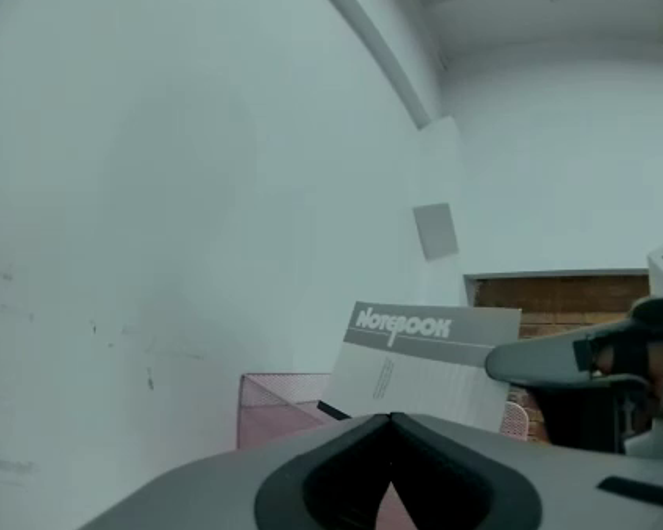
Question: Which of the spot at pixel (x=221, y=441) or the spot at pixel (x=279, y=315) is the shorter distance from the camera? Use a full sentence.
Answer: The nearer to the camera, of the spot at pixel (x=221, y=441) and the spot at pixel (x=279, y=315), is the spot at pixel (x=221, y=441).

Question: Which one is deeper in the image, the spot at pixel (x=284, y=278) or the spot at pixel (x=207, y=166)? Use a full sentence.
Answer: Between the spot at pixel (x=207, y=166) and the spot at pixel (x=284, y=278), the more distant from the lens is the spot at pixel (x=284, y=278).

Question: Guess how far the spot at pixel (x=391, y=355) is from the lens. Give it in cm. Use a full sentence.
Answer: In camera coordinates, the spot at pixel (x=391, y=355) has a depth of 21.6 cm.

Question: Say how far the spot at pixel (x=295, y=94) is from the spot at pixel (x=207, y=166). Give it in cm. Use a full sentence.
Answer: From the spot at pixel (x=295, y=94) to the spot at pixel (x=207, y=166) it is 27.1 cm.

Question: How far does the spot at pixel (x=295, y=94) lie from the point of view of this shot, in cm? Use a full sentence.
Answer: Looking through the camera, the spot at pixel (x=295, y=94) is about 47.7 cm away.

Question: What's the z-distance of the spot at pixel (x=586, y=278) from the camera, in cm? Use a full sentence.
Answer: The spot at pixel (x=586, y=278) appears at a camera distance of 57.9 cm.

